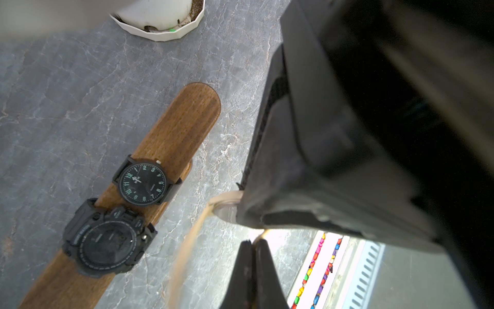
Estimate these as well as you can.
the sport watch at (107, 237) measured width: 66 mm
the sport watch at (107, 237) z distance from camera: 146 mm
